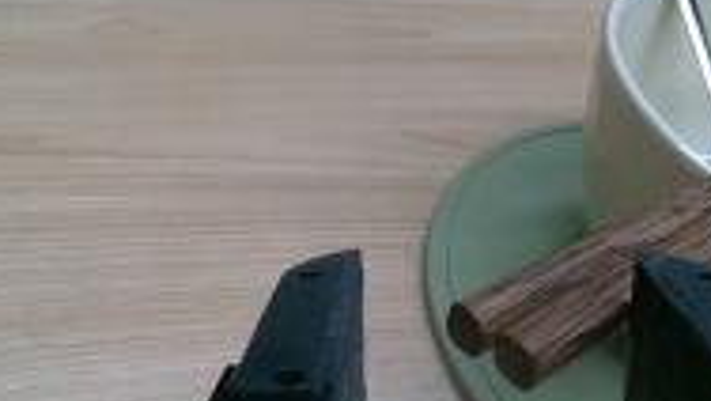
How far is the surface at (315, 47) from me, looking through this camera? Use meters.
~0.279 meters.
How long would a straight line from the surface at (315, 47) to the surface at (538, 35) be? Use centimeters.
~8.8 centimeters.
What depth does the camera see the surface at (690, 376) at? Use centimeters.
~7.8 centimeters.
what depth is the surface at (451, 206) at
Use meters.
~0.224 meters.
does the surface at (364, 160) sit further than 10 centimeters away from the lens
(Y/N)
Y.
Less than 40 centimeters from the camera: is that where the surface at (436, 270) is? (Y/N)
Y.
